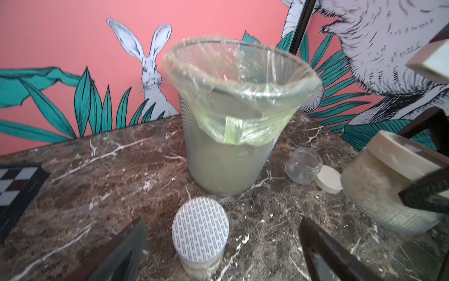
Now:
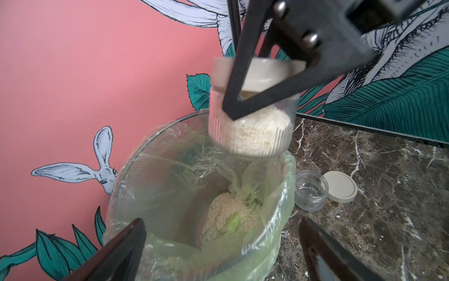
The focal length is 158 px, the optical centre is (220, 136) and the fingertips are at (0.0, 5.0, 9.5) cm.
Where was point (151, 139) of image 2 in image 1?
[208, 40]
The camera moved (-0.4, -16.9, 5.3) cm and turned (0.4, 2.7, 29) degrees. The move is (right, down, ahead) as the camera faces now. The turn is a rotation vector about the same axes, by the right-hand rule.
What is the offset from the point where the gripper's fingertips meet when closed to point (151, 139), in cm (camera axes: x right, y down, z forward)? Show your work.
Same point in image 1: (208, 40)
Lens distortion: small, but non-square pixels can throw off triangulation
Depth by eye ≈ 31.3 cm
Right of the camera = (x − centre x) × depth ÷ focal length = (151 − 220) × 31.3 ÷ 158 = -13.7 cm
Down from the camera = (y − centre y) × depth ÷ focal length = (139 − 136) × 31.3 ÷ 158 = 0.6 cm
From the fingertips = (right, down, depth) − fingertips = (-13.7, 0.6, 31.3) − (0.0, 5.0, 9.5) = (-13.7, -4.4, 21.8) cm
Is that point where the fingertips would close? no
